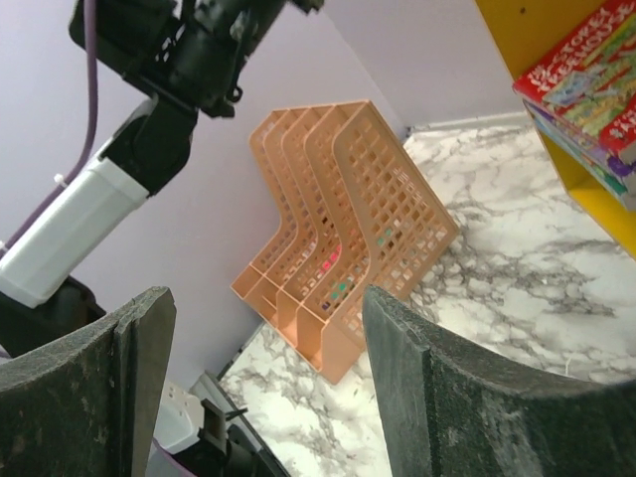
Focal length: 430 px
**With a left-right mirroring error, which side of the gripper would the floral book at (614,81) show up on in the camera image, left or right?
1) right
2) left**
2) left

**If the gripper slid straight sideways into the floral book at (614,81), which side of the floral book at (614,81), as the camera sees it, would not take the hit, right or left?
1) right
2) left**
1) right

